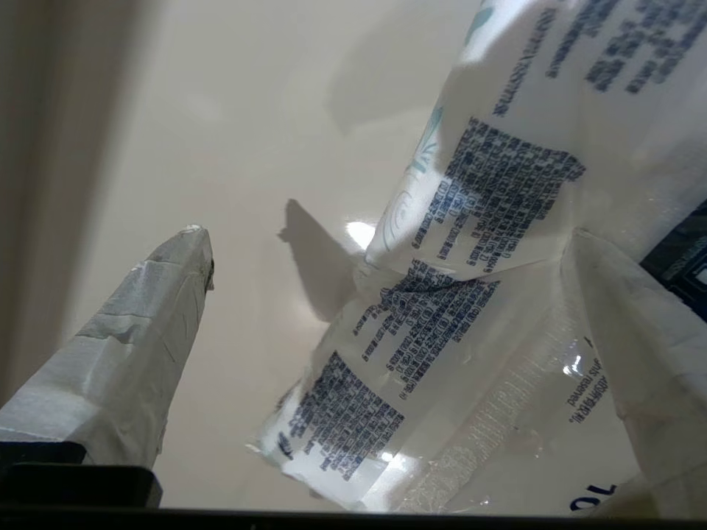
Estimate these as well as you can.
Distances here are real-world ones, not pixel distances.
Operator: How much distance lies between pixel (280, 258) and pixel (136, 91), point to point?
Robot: My estimate is 7.1 centimetres.
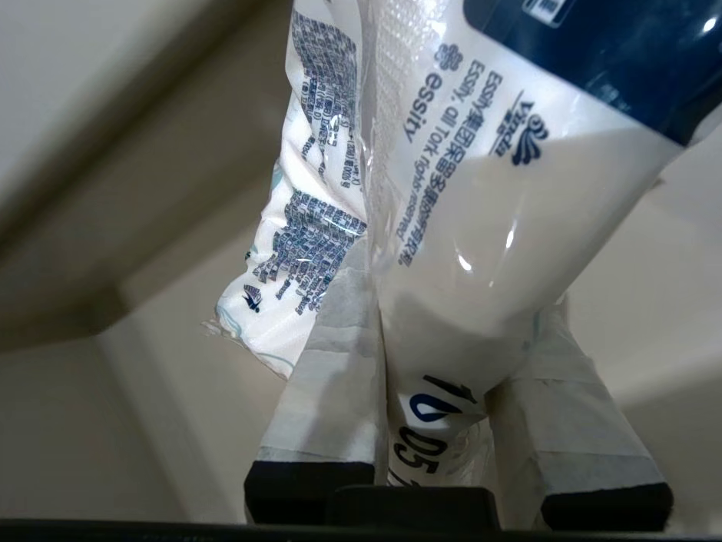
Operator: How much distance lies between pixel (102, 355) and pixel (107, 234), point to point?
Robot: My estimate is 19.5 centimetres.
